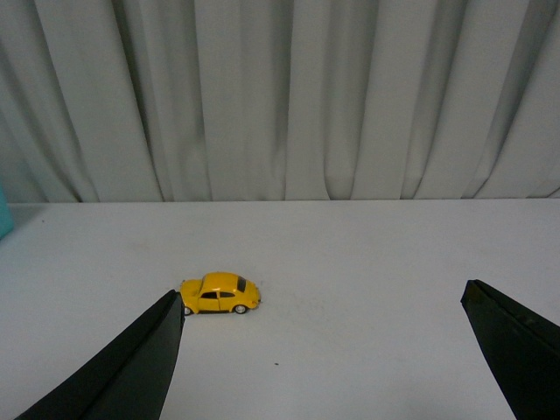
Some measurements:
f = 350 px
the toy @ (220,292) distance from lens: 41 cm
tool-frame planar TCP move to the toy @ (220,292): 8 cm left / 21 cm down
